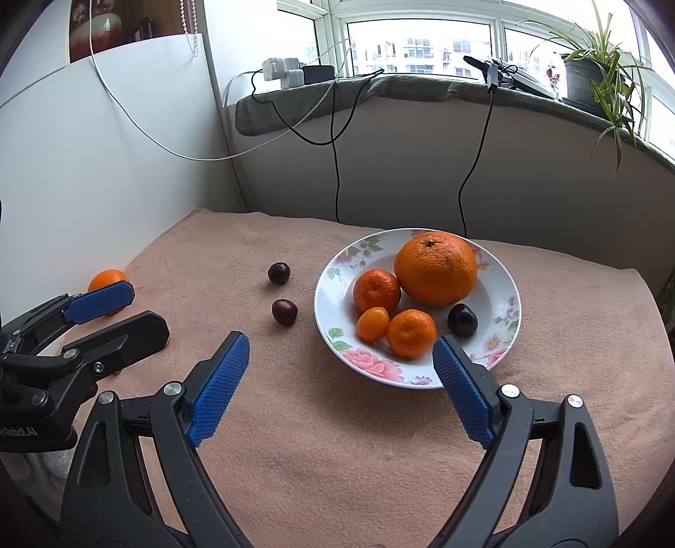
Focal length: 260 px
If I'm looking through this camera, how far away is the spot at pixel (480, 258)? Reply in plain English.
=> In camera coordinates, the spot at pixel (480, 258) has a depth of 232 millimetres.
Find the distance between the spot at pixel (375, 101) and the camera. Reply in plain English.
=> In this image, the depth of the spot at pixel (375, 101) is roughly 350 millimetres.
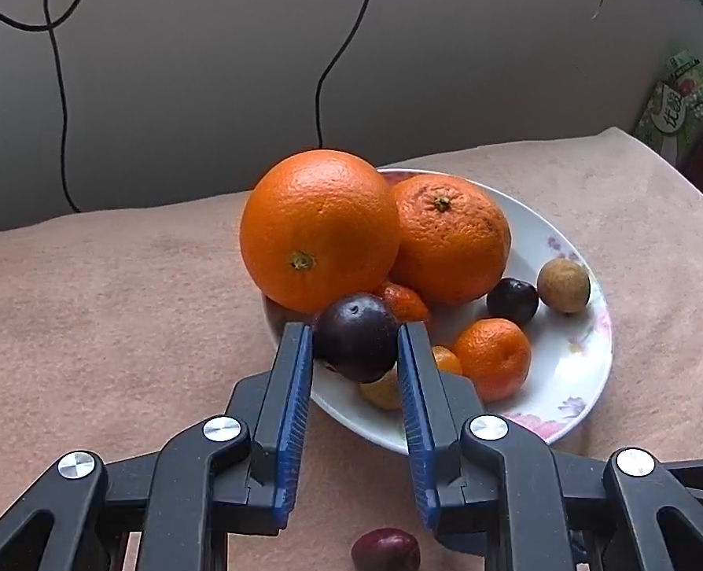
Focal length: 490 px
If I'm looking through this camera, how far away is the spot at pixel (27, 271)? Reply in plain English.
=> In camera coordinates, the spot at pixel (27, 271) has a depth of 218 millimetres.
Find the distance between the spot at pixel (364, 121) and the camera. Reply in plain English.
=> In this image, the depth of the spot at pixel (364, 121) is roughly 468 millimetres.
